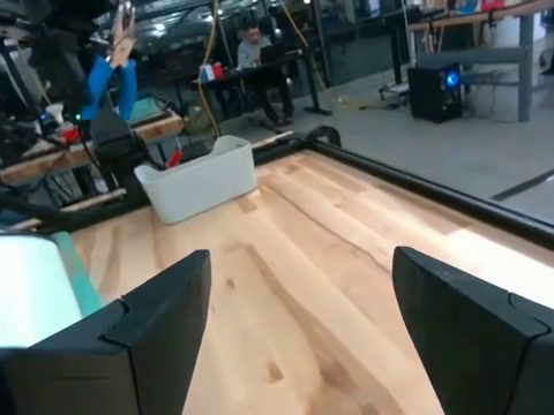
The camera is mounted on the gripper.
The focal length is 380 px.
the surface at [92, 238] depth value ... 65.2 cm
white bin (x, y) ... [195, 178]
the surface at [191, 77] distance to camera ... 465.1 cm
